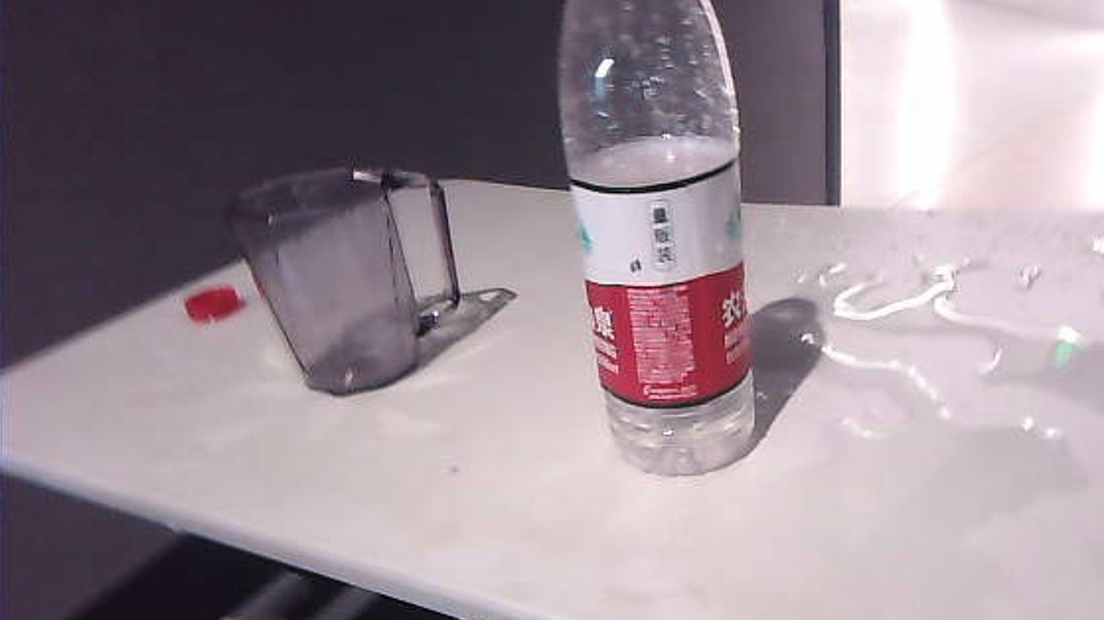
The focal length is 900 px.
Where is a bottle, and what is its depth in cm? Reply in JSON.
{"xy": [650, 121], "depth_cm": 31.5}
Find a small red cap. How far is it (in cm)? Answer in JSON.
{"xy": [220, 301], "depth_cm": 61.1}
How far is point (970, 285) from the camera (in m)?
0.526
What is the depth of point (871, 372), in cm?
45.1
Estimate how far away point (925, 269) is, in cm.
55.3
